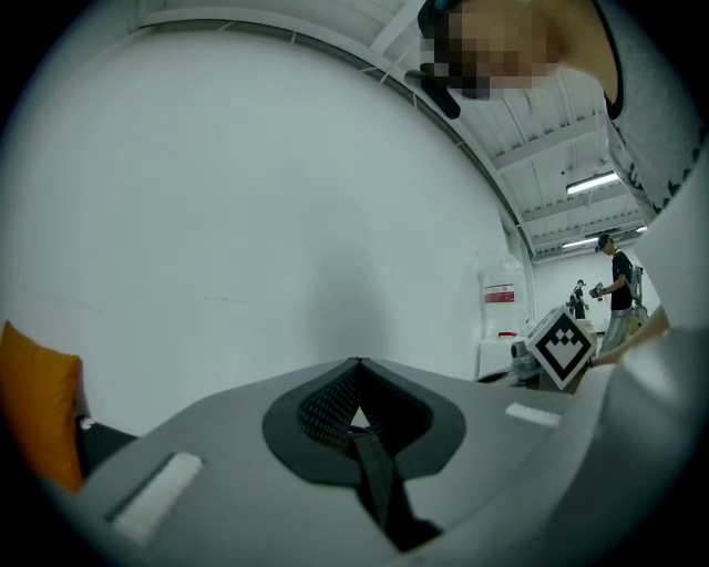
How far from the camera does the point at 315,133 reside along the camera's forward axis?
0.44m

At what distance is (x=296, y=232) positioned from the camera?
38.2 cm

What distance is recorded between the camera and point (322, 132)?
0.46 m

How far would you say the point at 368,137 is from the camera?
1.875 feet

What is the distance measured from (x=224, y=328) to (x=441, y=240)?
0.83 metres

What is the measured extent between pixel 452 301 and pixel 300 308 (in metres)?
0.64

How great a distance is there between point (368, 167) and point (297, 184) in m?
0.29

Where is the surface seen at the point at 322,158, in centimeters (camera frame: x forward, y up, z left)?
(44.6, 38.5, 10.1)

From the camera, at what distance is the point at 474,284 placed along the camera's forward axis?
84.0cm

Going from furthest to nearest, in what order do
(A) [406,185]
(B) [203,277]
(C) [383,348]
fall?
(A) [406,185]
(C) [383,348]
(B) [203,277]

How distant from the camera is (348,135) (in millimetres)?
516

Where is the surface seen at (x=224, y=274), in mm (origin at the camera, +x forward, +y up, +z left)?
(292, 17, 268)

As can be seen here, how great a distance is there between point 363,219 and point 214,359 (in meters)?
0.52

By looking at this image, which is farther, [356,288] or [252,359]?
[356,288]

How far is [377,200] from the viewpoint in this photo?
53.2cm

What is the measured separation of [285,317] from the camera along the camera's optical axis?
34.7cm

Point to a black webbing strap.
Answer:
[377, 487]

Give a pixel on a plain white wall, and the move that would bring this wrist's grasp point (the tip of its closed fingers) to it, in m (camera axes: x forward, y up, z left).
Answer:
(221, 199), offset (0.186, 0.241, 0.312)

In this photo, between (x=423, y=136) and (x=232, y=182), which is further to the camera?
(x=423, y=136)
